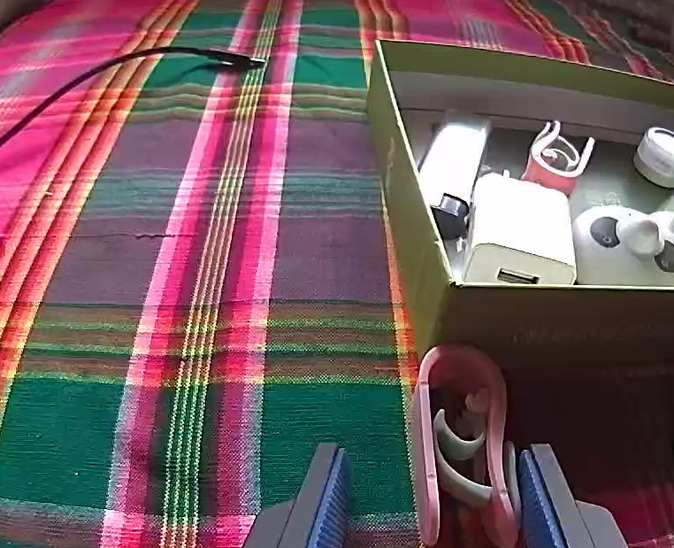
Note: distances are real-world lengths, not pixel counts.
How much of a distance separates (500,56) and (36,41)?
291 millimetres

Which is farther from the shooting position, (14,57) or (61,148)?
(14,57)

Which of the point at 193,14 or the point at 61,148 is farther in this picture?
the point at 193,14

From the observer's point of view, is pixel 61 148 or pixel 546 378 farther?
pixel 61 148

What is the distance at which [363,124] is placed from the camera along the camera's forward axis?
0.233 metres

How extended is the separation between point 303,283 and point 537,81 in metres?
0.153

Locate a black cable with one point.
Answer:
(15,126)

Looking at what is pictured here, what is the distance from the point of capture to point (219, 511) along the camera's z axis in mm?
117

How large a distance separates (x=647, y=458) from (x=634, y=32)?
1.432 ft

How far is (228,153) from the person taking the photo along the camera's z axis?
21.3cm

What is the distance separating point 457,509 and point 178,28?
30.8cm

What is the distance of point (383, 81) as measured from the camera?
0.652 ft

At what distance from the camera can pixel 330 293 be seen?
165mm

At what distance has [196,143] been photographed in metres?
0.218

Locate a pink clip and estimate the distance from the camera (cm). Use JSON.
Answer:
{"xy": [462, 453], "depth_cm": 12.0}

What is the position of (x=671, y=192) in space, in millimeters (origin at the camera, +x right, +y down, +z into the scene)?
(155, -42, 220)

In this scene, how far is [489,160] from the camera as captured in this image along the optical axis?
21.9cm

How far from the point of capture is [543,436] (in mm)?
134

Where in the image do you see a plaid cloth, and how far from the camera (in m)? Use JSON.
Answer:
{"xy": [77, 267], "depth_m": 0.167}

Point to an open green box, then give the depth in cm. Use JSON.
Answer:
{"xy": [616, 329], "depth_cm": 13.4}

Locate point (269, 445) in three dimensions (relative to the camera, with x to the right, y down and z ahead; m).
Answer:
(-0.018, 0.042, 0.130)
